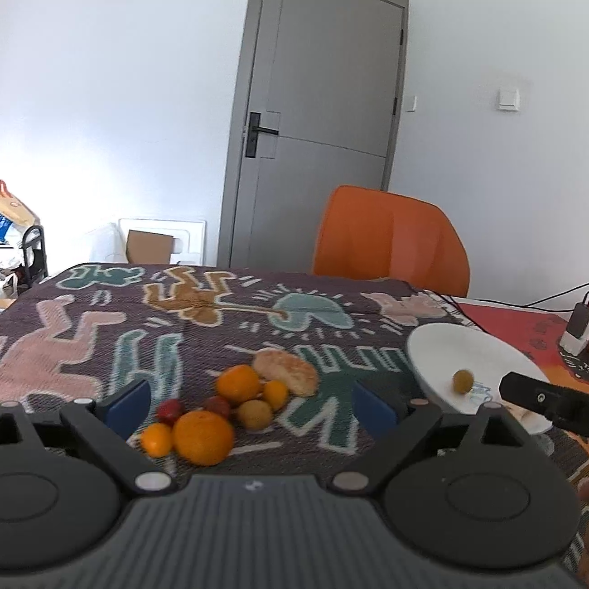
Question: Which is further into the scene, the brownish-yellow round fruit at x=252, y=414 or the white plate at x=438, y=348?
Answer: the white plate

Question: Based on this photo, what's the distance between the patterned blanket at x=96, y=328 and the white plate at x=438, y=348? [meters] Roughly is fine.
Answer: 0.41 meters

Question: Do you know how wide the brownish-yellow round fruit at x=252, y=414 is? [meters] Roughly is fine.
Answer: 0.03 meters

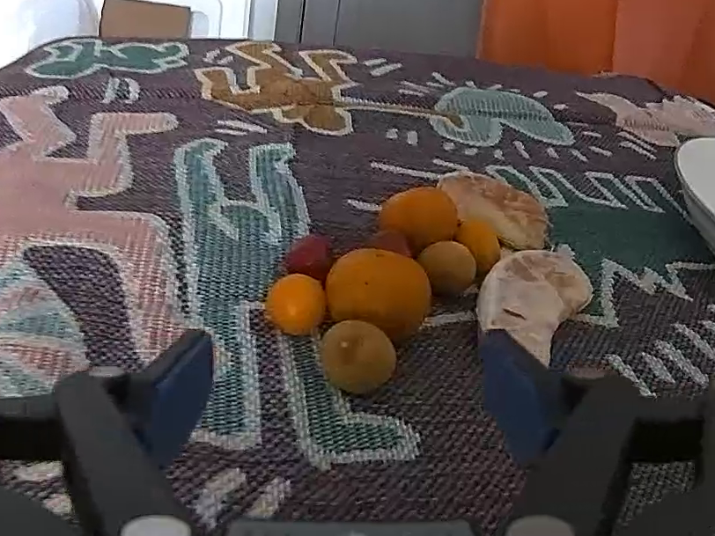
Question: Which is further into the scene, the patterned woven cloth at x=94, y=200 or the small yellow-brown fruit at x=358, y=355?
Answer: the patterned woven cloth

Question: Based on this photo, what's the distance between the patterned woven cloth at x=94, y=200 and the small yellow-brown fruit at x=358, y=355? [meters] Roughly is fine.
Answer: 0.17 meters

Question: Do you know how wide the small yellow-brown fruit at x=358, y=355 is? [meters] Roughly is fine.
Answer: 0.03 meters

